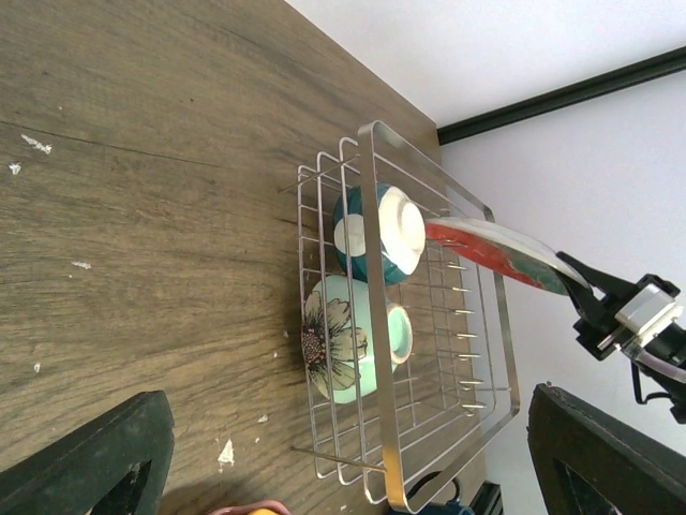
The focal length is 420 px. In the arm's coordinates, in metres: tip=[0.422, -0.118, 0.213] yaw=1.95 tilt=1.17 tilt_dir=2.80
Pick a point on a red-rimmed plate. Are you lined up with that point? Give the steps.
Red-rimmed plate: at (496, 247)
Going straight down, the gripper lands: left of the image
Error right in the image ≈ 0.366 m
Error up in the image ≈ 0.165 m
Image right, in the arm's axes = (cos(yaw), sin(yaw)) = (cos(1.95), sin(1.95)) = (-0.370, 0.929)
Image up, in the arm's axes = (-sin(yaw), cos(yaw)) = (-0.929, -0.370)
Move = error right × image right + error up × image up = 0.366 × (-0.370, 0.929) + 0.165 × (-0.929, -0.370) = (-0.289, 0.279) m
Target = tip + move = (0.422, -0.118) + (-0.289, 0.279) = (0.133, 0.161) m
Length of the move = √((-0.289)² + 0.279²) = 0.402 m
Lined up (within 0.02 m)? 0.402 ≥ 0.02, so no
